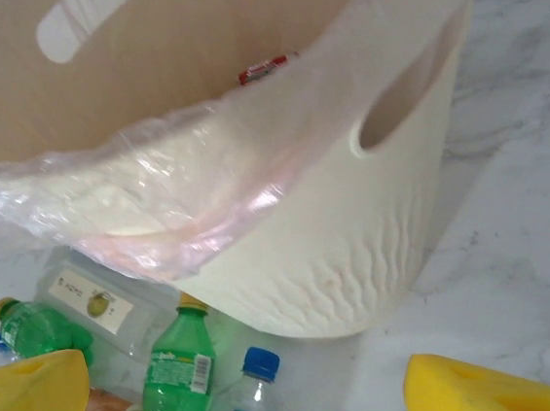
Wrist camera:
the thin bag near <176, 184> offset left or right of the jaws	21 millimetres left
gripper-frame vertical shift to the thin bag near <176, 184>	36 millimetres up
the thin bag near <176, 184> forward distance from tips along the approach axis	37 millimetres
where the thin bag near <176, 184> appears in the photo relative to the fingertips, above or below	above
